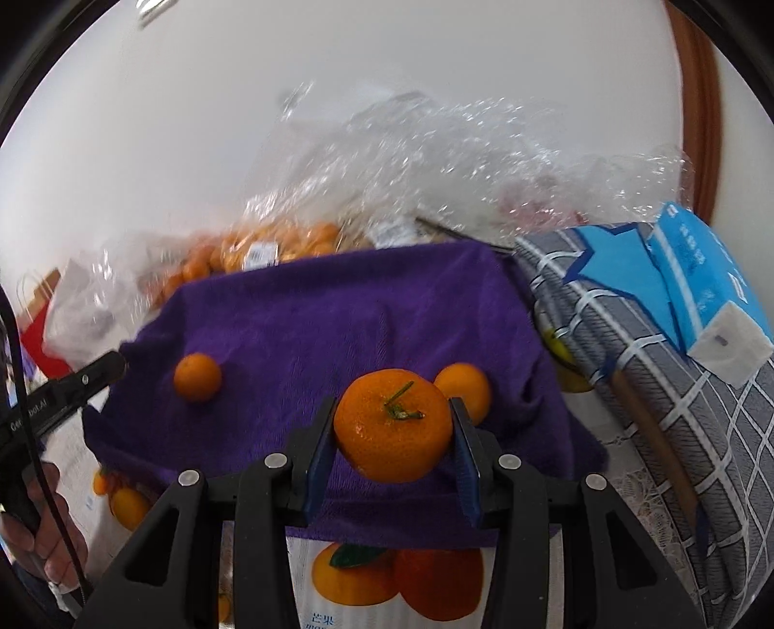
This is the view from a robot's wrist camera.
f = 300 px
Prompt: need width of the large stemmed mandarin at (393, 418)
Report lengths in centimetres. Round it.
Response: roughly 4 centimeters

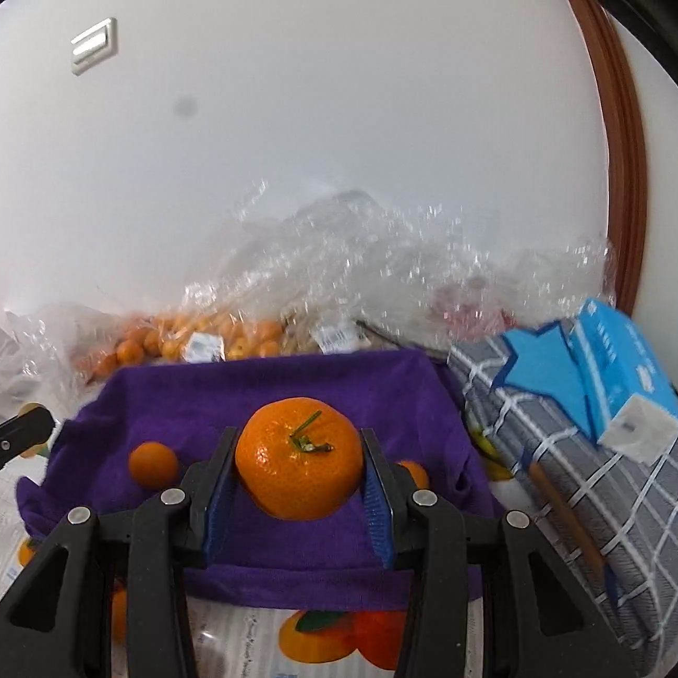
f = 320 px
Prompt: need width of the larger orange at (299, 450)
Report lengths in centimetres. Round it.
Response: roughly 4 centimeters

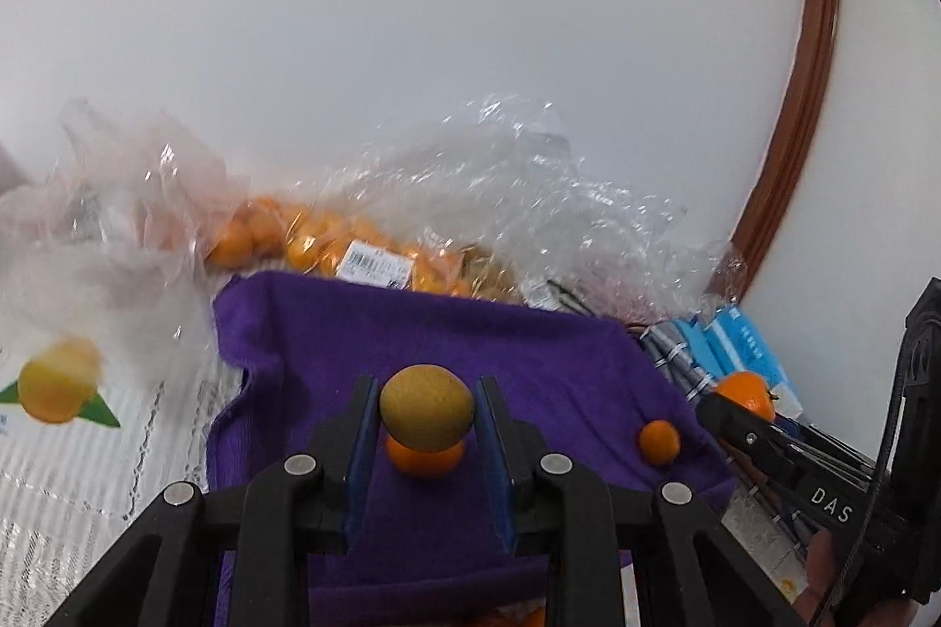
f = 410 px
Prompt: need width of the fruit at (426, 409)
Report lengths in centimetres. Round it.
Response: roughly 3 centimeters

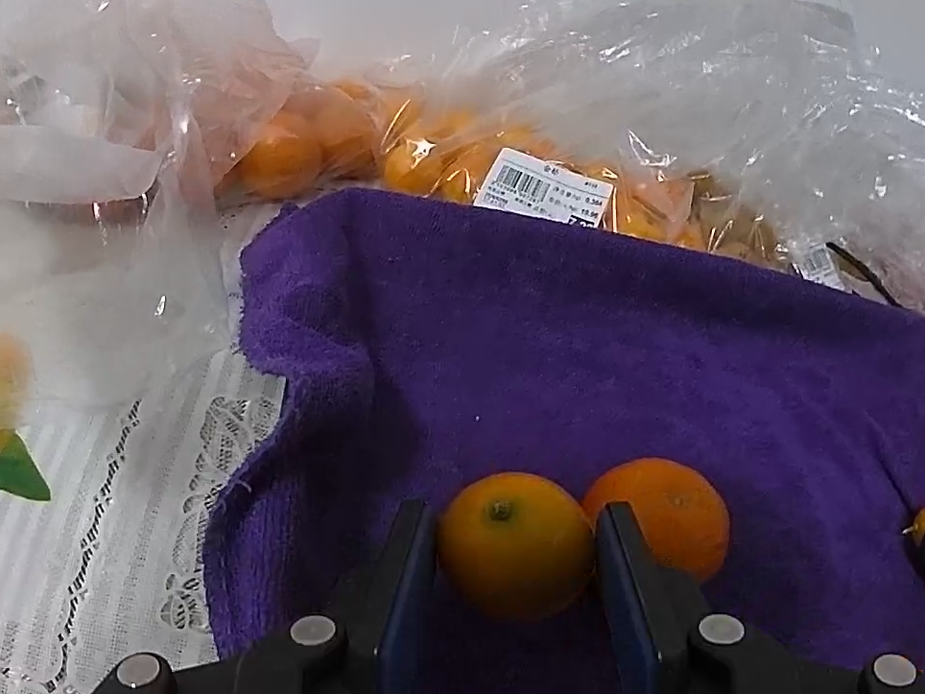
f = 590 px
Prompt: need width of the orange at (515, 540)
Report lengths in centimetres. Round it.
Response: roughly 3 centimeters

